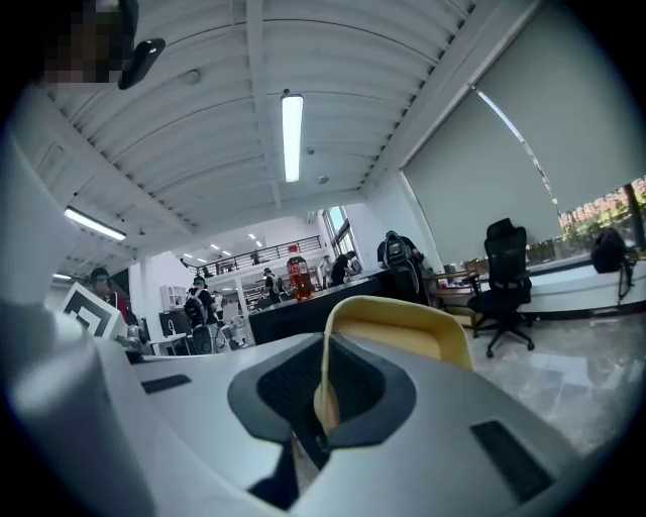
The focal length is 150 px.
Q: From the camera, how far is the surface at (251, 147), in centimetres?
A: around 152 cm
Q: For my depth test, please say which of the surface at (371, 195) and the surface at (398, 166) is the farther object.
A: the surface at (371, 195)
Q: Work out how far the surface at (303, 165) is from the camera's viewpoint. (in centimetres)
A: around 212 cm
Q: How far does the surface at (384, 210) lie from the point of view of this shot, in centimetres?
A: around 277 cm
Q: What's the range from the camera to the surface at (211, 193), in centimetres?
A: around 194 cm
Q: Does the gap between the lens and the surface at (425, 153) exceed 420 cm? Write 1 for yes and 0 for no.
A: 0
Q: distance from the surface at (425, 153) to the surface at (384, 210), in centimetres?
A: around 125 cm
Q: The surface at (371, 195) is how far from the surface at (251, 147), in centimetres?
A: around 239 cm
